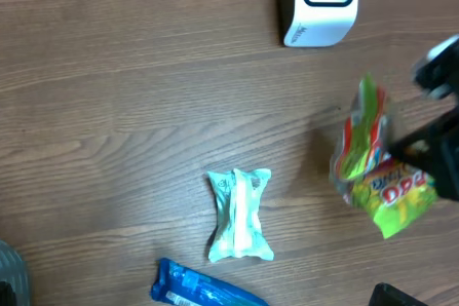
Input: The white printed label — depth? Tell me briefly.
Output: Looks like 0.402 metres.
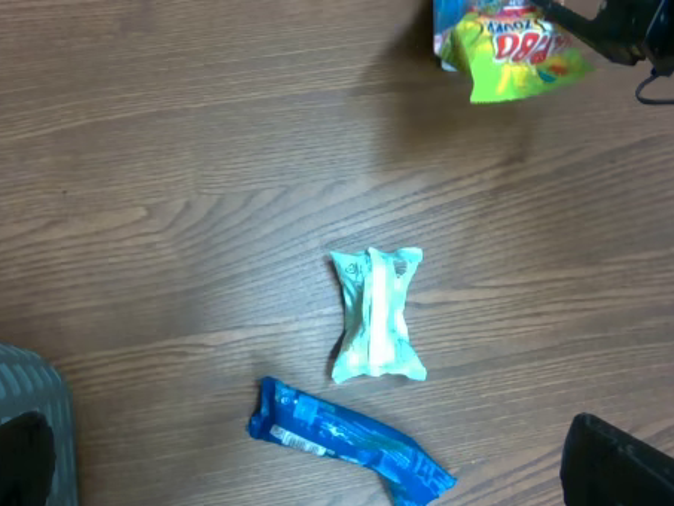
Input: The white printed label seen at <290, 439> — depth? Tell me briefly.
Output: Looks like 0.402 metres.
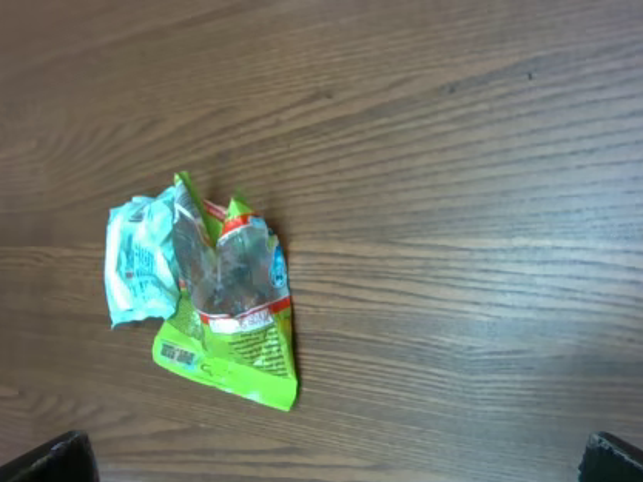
Input: The green snack bag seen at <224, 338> — depth? Tell me briefly.
Output: Looks like 0.379 metres.
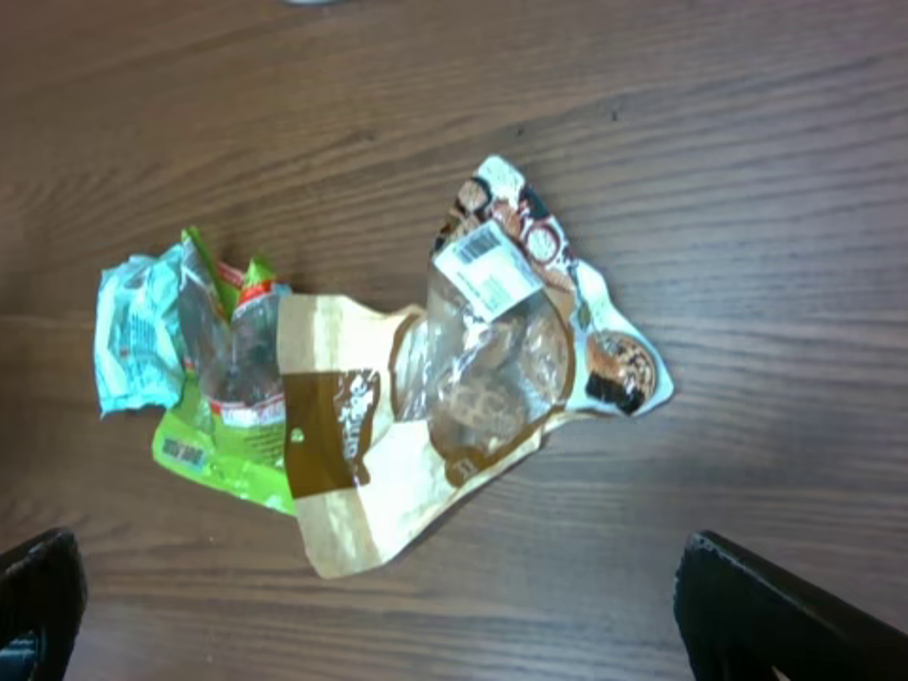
Input: The white printed label seen at <481, 263> — depth? Tell me briefly.
Output: Looks like 0.317 metres.
